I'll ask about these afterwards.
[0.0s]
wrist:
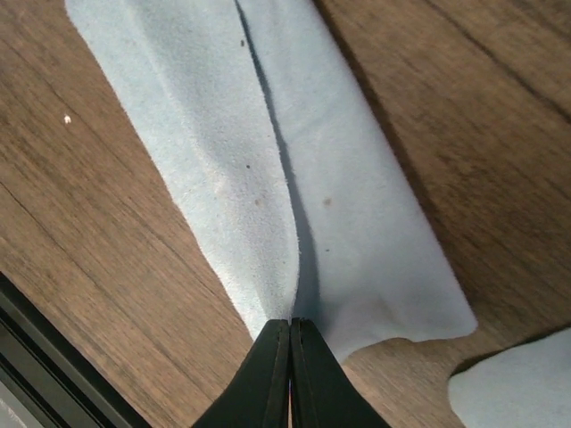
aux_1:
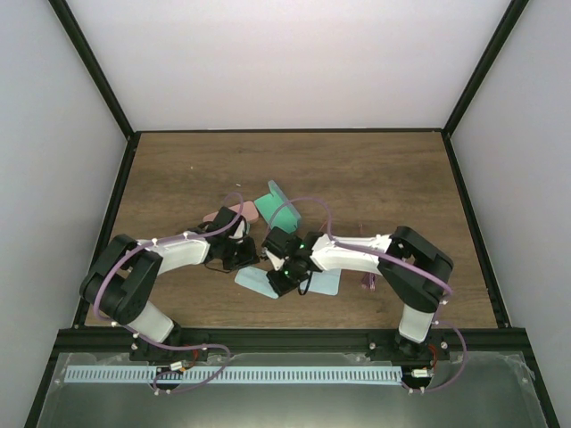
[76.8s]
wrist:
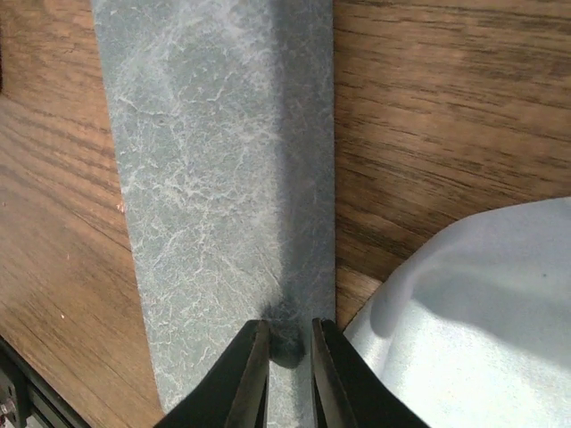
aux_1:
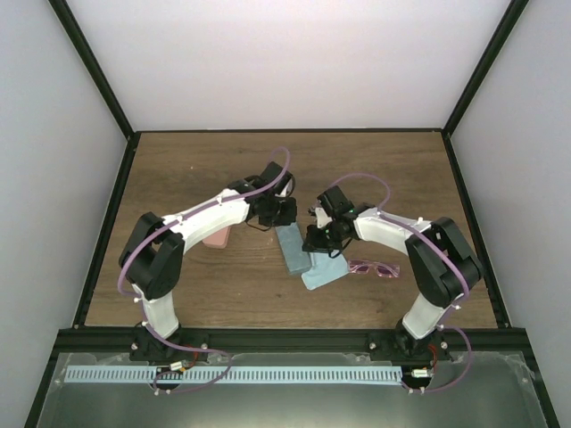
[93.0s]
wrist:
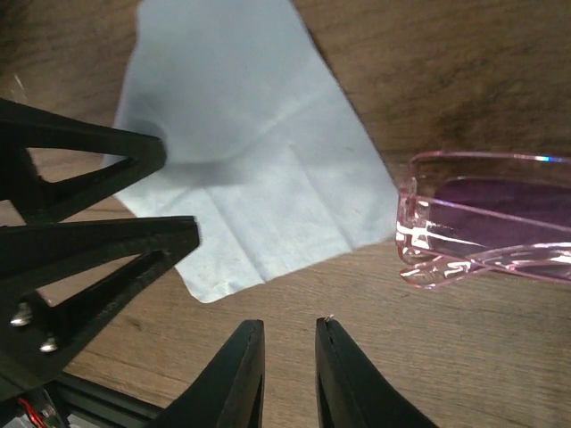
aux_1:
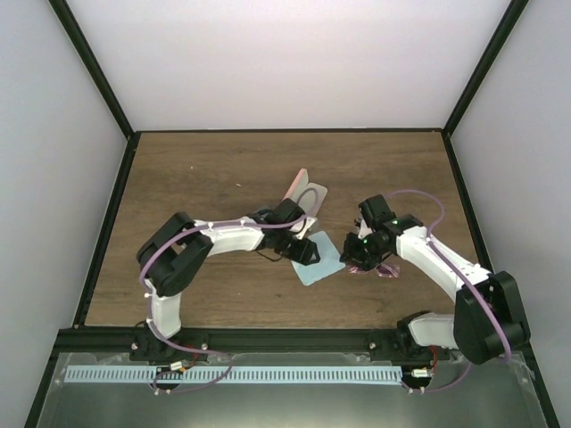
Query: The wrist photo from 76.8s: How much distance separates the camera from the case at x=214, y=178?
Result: 9.1 cm
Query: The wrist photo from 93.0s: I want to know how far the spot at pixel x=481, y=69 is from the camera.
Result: 10.7 cm
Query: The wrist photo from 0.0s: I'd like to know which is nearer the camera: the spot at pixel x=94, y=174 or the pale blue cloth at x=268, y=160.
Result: the pale blue cloth at x=268, y=160
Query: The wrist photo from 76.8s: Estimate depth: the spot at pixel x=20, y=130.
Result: 21.3 cm
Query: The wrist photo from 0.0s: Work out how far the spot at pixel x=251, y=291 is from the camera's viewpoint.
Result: 10.3 cm
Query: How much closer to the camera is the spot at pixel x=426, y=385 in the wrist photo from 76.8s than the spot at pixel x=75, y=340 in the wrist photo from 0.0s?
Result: 4.1 cm
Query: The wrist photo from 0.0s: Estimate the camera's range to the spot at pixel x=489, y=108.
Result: 7.3 cm
